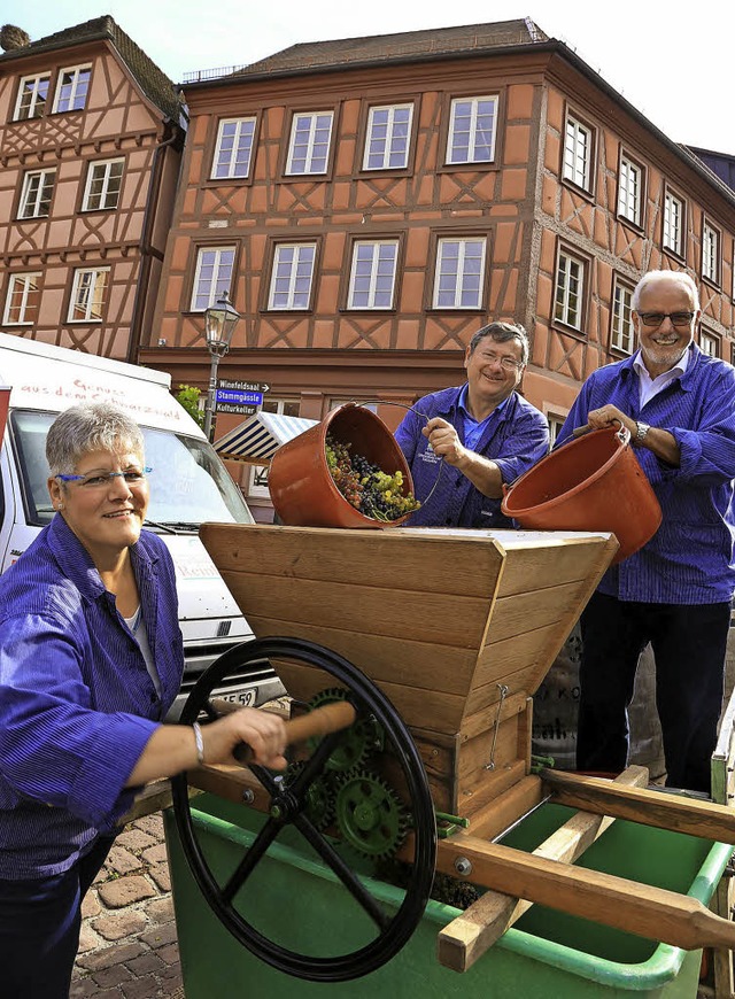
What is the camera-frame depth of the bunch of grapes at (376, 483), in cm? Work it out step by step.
Opposite edges: (326, 460), (418, 507)
Real size parallel to the image plane ~ 25.0 cm
Apparent size = sqrt((418 - 326)**2 + (507 - 460)**2) = 103 px
Focal length ~ 740 px
Distance = focal length * real size / apparent size = 740 * 25.0 / 103 = 179.6 cm
